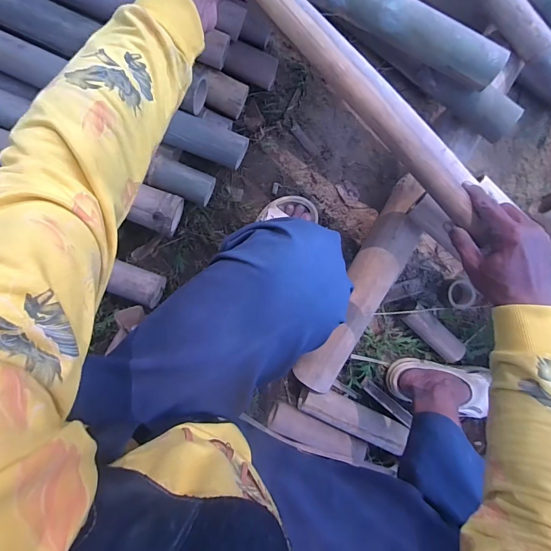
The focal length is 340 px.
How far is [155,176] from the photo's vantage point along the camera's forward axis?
63.2 cm

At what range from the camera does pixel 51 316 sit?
177 millimetres

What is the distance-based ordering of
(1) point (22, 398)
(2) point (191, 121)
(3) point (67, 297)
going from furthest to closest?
(2) point (191, 121)
(3) point (67, 297)
(1) point (22, 398)

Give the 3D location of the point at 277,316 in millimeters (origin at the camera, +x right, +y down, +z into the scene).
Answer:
(2, 32, 271)

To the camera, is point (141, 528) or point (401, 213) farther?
point (401, 213)

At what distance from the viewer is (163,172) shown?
0.63 metres

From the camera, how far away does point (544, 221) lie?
22.33 inches

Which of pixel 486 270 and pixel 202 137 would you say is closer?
pixel 486 270

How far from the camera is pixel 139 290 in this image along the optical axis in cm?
66.2

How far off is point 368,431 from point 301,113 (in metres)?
0.68

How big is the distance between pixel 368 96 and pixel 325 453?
26.06 inches

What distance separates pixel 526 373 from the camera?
33.6 cm

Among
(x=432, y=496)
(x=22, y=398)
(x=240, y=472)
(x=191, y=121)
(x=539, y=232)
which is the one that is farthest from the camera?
(x=191, y=121)

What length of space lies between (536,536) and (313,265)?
11.57 inches

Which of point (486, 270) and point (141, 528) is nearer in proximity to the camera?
point (141, 528)

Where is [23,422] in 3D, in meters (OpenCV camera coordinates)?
(-0.106, 0.062, 0.144)

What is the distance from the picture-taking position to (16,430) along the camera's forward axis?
0.454 feet

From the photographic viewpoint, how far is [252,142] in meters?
0.71

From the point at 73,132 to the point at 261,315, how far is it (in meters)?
0.19

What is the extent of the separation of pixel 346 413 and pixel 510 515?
0.41m

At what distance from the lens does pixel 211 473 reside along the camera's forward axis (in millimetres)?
234

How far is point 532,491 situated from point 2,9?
930mm

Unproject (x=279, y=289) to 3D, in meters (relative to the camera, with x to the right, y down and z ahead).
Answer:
(0.003, 0.011, 0.269)
